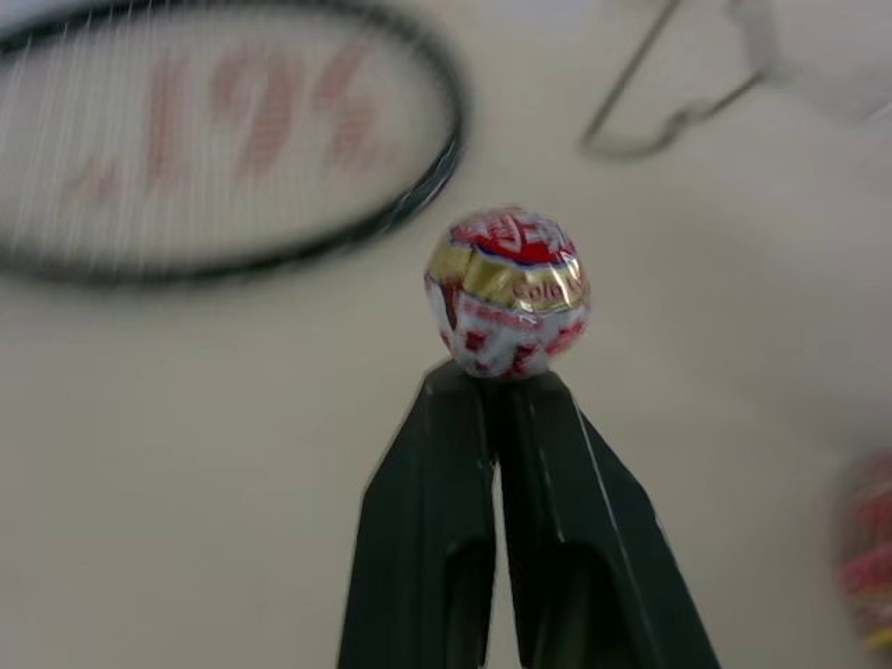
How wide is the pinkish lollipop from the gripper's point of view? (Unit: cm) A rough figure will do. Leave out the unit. 2
